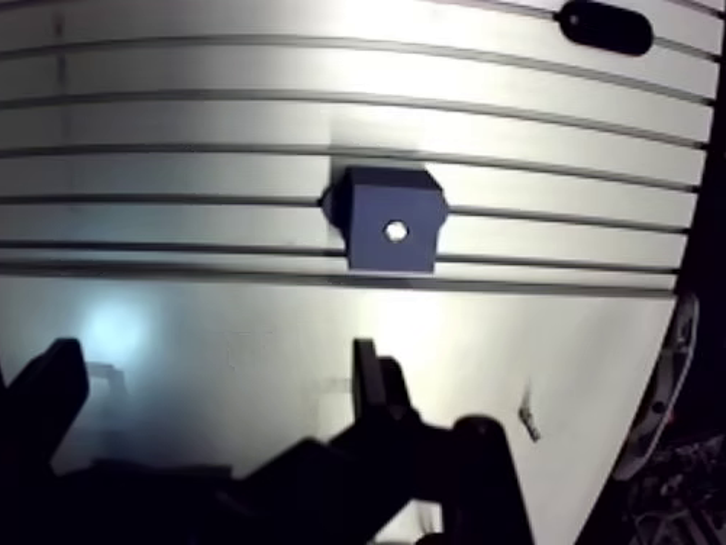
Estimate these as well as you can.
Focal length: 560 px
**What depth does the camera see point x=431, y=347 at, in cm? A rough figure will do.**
58 centimeters

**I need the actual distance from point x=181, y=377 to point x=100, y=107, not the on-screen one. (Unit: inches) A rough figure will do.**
12 inches

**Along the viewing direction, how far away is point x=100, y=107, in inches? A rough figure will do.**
18 inches

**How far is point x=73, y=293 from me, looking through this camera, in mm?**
518 millimeters

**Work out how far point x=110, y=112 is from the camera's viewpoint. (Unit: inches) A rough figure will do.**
18 inches

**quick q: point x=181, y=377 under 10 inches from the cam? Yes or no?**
no

